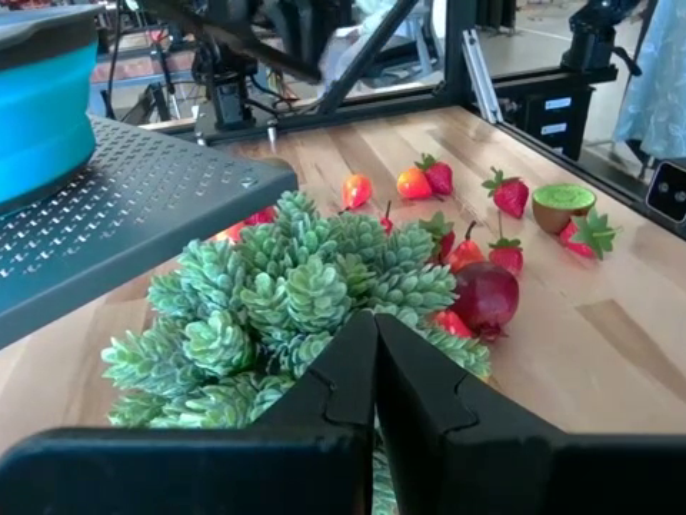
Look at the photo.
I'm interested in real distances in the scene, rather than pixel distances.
Give an estimate of the distance between the spot at x=666, y=57 and the spot at x=630, y=100. Round it. -> 37 cm.
What's farther from the viewpoint: the spot at x=196, y=334 or the spot at x=255, y=93? -> The spot at x=255, y=93.
Depth comparison between the spot at x=666, y=57 and the spot at x=133, y=132: which is farther? -> The spot at x=666, y=57.
